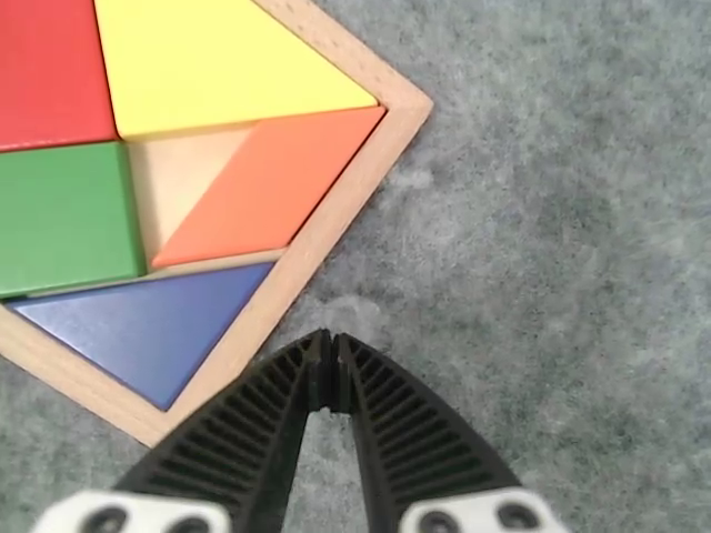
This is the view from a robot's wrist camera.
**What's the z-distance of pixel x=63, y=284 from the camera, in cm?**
Looks like 12.9 cm.

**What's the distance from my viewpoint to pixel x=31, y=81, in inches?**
About 5.1 in from the camera.

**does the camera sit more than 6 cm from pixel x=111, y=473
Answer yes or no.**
Yes

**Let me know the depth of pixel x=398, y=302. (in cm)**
The depth is 15.4 cm.

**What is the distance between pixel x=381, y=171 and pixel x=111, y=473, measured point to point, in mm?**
Looks like 114 mm.

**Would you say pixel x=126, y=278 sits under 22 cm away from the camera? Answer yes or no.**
Yes

